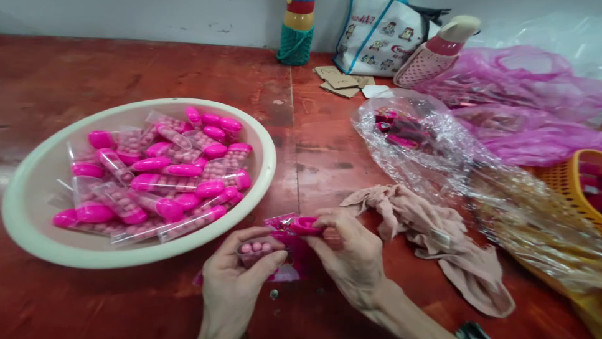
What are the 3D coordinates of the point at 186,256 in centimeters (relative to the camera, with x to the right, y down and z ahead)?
(-15.0, 14.9, 27.0)

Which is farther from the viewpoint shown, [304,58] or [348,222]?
[304,58]

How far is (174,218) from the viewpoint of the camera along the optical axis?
226mm

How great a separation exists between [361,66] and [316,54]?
18.9cm

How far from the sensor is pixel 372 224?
1.120 ft

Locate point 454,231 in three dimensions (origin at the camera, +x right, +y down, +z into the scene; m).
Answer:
(0.206, 0.108, 0.296)

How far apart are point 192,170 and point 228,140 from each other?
10.5 cm

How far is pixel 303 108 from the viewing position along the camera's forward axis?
0.455 m

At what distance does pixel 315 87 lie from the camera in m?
0.504

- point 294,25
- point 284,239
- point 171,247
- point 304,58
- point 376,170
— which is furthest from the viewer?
point 304,58

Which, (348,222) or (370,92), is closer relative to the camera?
(348,222)

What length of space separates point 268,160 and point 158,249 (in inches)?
6.41

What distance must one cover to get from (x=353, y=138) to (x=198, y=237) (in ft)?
1.183

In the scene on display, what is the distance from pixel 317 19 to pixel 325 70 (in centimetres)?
21.0

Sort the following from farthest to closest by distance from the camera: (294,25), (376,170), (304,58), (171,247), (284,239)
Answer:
(304,58), (294,25), (376,170), (284,239), (171,247)

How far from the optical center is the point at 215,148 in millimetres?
295

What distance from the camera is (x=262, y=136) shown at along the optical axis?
0.916 ft

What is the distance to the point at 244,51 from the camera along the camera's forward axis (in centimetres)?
56.0

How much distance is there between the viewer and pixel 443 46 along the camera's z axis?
437mm

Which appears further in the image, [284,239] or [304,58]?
[304,58]

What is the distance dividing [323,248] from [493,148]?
36.5 centimetres

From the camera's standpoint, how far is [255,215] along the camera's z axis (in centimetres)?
31.7

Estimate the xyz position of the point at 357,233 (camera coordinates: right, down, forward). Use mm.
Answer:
(53, 80, 204)
